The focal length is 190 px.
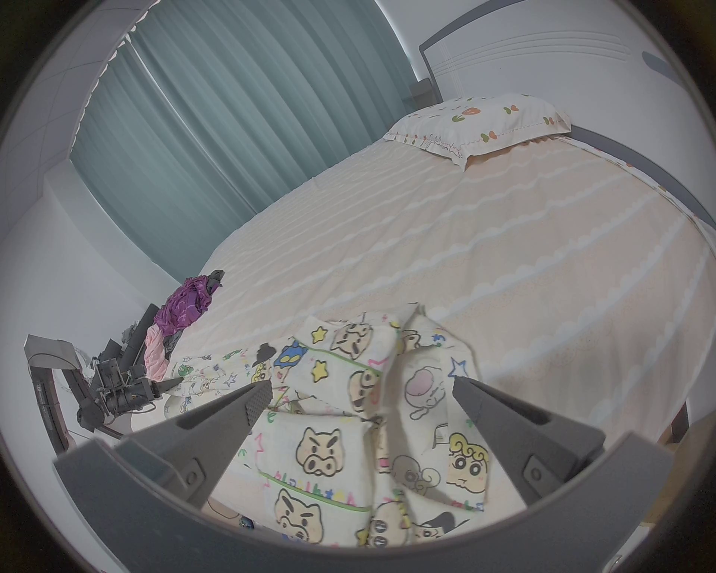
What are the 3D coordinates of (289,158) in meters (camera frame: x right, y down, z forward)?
(-0.520, -0.986, 1.269)

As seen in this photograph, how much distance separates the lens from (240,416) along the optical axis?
0.203 feet

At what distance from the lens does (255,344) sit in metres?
0.314

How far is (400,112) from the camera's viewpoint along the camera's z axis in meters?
1.138

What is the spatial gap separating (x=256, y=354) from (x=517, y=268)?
14.93 inches

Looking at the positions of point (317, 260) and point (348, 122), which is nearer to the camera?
point (317, 260)

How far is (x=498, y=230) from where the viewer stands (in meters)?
0.219

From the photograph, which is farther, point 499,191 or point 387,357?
point 499,191

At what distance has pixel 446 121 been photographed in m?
0.380

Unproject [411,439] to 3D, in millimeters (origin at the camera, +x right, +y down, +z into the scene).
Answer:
(46, 129, 135)

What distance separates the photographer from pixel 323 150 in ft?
4.136

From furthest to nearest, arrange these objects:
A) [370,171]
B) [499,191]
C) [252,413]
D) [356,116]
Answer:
1. [356,116]
2. [370,171]
3. [499,191]
4. [252,413]

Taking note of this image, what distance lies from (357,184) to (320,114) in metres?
1.039

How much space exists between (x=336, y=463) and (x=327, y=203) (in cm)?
63.5

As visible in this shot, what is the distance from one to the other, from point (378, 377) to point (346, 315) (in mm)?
125

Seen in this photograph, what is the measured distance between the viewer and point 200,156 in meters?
1.103

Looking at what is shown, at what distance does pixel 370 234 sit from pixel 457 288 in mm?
201

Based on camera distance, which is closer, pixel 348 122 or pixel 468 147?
pixel 468 147

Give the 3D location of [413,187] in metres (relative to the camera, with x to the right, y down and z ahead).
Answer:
(0.126, -0.222, 0.396)

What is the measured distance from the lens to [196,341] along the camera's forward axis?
47.3 centimetres

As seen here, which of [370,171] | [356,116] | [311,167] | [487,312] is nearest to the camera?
[487,312]

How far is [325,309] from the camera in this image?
0.286 meters

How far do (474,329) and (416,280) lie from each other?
0.094m
